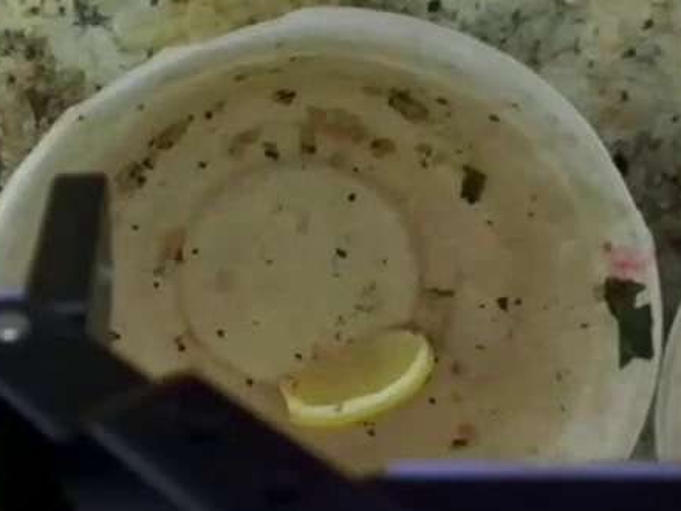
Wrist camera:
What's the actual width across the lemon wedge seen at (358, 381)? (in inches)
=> 1.1 in
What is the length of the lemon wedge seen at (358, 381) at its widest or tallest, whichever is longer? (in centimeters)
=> Around 5.3 cm, longest side.
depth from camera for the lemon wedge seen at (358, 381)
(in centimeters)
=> Estimated at 38.8 cm.
